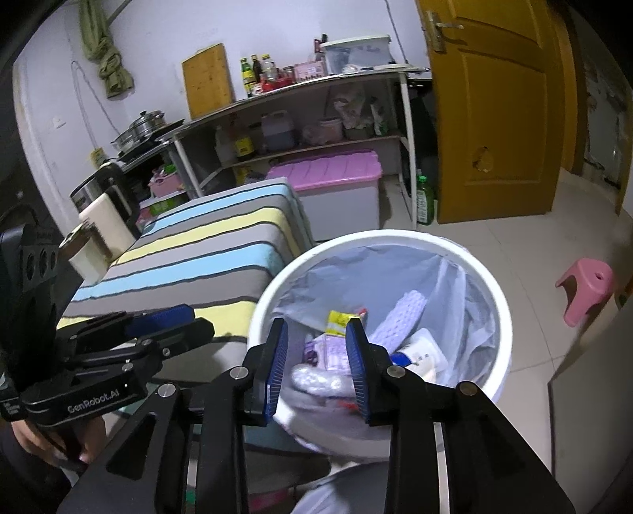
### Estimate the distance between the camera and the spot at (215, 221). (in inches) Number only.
17.1

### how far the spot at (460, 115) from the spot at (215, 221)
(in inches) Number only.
37.9

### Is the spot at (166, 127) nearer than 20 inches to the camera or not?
nope

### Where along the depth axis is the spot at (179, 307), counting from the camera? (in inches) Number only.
6.9

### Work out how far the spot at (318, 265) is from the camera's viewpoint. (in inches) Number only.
11.4

